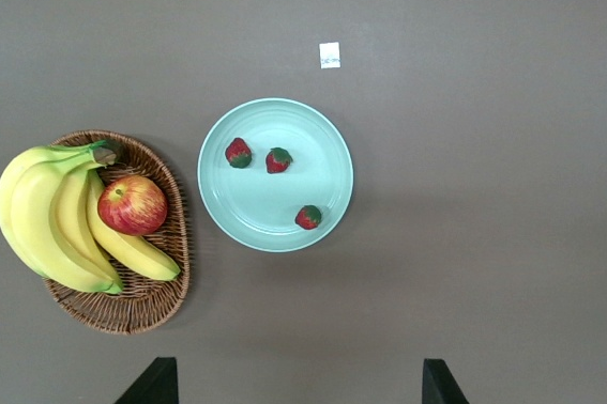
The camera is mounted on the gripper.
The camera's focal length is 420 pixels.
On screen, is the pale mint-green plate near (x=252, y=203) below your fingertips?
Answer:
No.
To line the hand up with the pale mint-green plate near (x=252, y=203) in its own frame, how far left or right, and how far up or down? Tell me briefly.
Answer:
Move 92 mm left and 37 mm up.
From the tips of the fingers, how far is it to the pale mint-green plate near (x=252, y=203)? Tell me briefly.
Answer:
Something like 409 mm.
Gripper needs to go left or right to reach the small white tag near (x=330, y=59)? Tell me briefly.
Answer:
Right, that's it.
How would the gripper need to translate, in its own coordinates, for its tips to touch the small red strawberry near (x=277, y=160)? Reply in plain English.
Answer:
52 mm left, 93 mm up and 358 mm forward to reach the small red strawberry near (x=277, y=160).
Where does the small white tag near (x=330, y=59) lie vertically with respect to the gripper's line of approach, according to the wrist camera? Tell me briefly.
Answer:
About 220 mm up.
